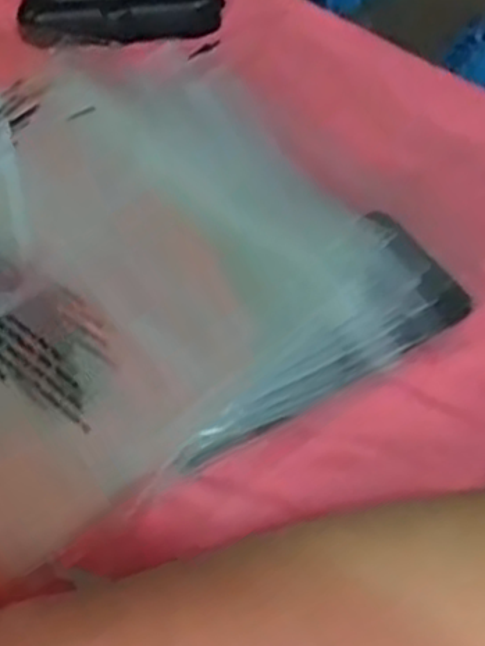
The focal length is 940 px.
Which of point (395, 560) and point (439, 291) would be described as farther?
point (439, 291)

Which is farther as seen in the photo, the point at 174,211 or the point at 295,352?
the point at 174,211

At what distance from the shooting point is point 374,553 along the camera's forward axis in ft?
0.989

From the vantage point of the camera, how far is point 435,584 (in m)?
0.294

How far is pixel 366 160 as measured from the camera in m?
0.496

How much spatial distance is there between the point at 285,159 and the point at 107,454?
19.3 cm

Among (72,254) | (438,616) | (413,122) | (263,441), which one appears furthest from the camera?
(413,122)

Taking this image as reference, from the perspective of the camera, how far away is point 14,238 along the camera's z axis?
457 millimetres

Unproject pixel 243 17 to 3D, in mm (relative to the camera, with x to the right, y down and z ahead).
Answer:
(-2, -162, 555)

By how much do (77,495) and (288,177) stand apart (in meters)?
0.202

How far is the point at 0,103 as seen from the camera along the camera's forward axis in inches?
19.67

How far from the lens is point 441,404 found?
0.413 metres

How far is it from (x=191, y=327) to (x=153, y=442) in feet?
0.195

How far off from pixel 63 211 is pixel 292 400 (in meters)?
0.152

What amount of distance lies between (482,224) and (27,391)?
0.736 ft

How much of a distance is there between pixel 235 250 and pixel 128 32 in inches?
6.28

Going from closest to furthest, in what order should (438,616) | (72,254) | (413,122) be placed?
(438,616) → (72,254) → (413,122)

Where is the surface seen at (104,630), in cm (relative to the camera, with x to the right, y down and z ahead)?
(-4.7, 10.5, 30.8)

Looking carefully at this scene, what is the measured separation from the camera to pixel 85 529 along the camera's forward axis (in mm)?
365

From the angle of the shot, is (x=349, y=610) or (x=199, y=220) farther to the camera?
(x=199, y=220)

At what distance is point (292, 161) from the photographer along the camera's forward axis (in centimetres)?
50.0

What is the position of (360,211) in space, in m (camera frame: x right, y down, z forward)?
(0.054, -0.050, 0.473)

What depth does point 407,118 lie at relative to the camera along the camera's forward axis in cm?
51.6
